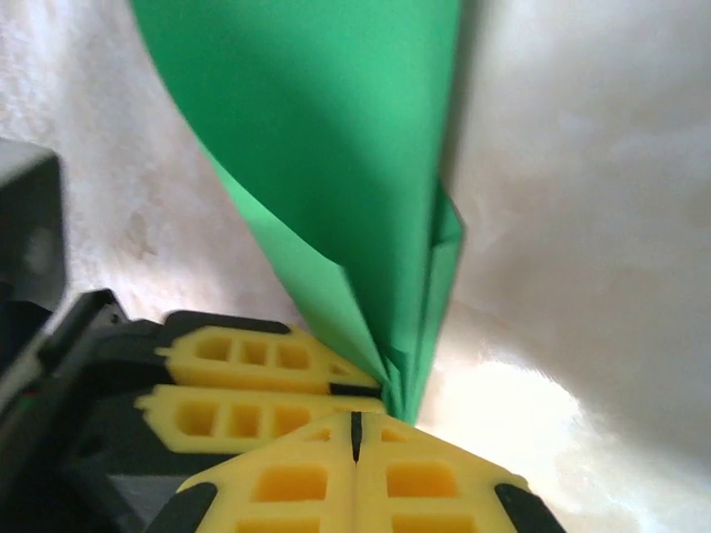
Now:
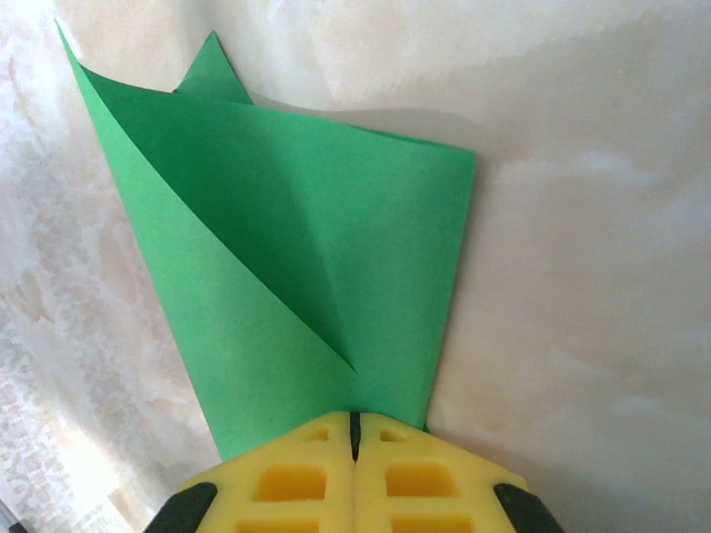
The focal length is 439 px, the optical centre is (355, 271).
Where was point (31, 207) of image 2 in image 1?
[142, 149]
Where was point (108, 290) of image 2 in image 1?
[203, 203]
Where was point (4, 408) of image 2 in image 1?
hidden
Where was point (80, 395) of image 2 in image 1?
hidden
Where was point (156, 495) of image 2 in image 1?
hidden
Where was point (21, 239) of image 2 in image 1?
[132, 183]
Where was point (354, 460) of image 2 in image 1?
on the gripper
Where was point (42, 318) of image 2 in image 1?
[146, 253]
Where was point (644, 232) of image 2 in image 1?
out of view
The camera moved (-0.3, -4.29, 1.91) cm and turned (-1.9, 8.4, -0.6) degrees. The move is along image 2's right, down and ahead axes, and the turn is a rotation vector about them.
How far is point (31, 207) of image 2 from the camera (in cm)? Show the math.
Same point in image 1: (142, 149)
Lens distortion: small
Without the rotation = (142, 149) rotated by (1.9, -8.4, 0.6) degrees = (54, 119)
Parallax in y = 119 - 207 = -88 px
Pixels from centre = 119 - 271 = -152 px
Depth = (focal length * move down - pixels from centre * move ahead) / parallax = (439 * (-4.29) - (-152) * 1.91) / (-88) = (-1883.31 - (-290.32)) / (-88) = -1592.99 / (-88) = 18.1 cm
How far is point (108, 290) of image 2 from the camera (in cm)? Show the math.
Same point in image 1: (203, 203)
Lens distortion: small
Without the rotation = (203, 203) rotated by (1.9, -8.4, 0.6) degrees = (126, 181)
Parallax in y = 181 - 290 = -109 px
Pixels from centre = 181 - 271 = -90 px
Depth = (focal length * move down - pixels from centre * move ahead) / parallax = (439 * (-4.29) - (-90) * 1.91) / (-109) = (-1883.31 - (-171.9)) / (-109) = -1711.41 / (-109) = 15.7 cm
